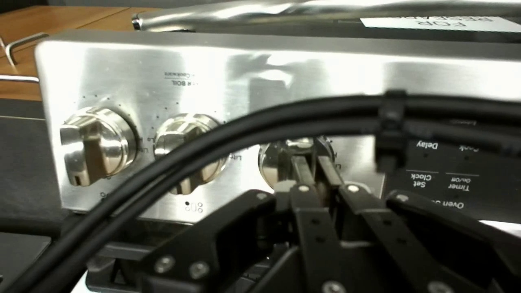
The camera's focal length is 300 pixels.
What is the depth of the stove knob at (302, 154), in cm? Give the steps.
Actual span ≈ 4.8 cm
Edges: (259, 168), (330, 146)
Apparent span = √((330 - 259)² + (168 - 146)²) = 74 px
Depth = focal length × actual span / apparent span = 300 × 4.8 / 74 = 19.5 cm
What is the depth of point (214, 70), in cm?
19.3
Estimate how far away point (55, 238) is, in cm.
38.8
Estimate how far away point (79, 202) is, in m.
0.243
